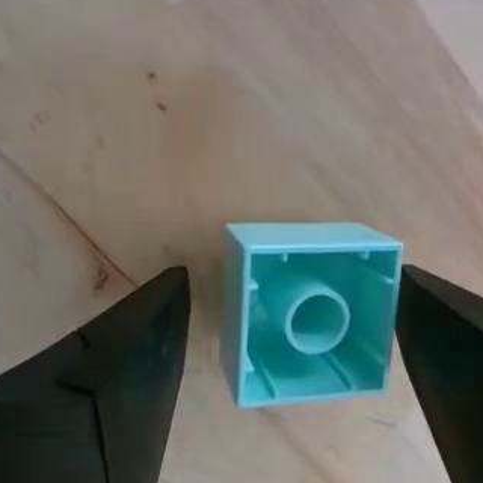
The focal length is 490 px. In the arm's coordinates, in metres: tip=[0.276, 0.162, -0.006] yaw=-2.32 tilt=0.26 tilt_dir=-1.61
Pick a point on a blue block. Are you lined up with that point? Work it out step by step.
Blue block: pixel (311, 273)
Spot straight below the gripper: (302, 293)
Gap right in the picture: about 0.000 m
Gap up in the picture: about 0.006 m
Picture right, in the arm's axes = (cos(yaw), sin(yaw)) = (cos(-2.32), sin(-2.32)) = (-0.681, -0.732)
Picture up, in the arm's axes = (-sin(yaw), cos(yaw)) = (0.732, -0.681)
Move = gap right * picture right + gap up * picture up = 0.000 * (-0.681, -0.732) + 0.006 * (0.732, -0.681) = (0.004, -0.004) m
Target = tip + move = (0.276, 0.162) + (0.004, -0.004) = (0.280, 0.158) m
Length of the move = sqrt(0.004^2 + (-0.004)^2) = 0.006 m
Lined up (within 0.02 m)? 0.006 < 0.02, so yes
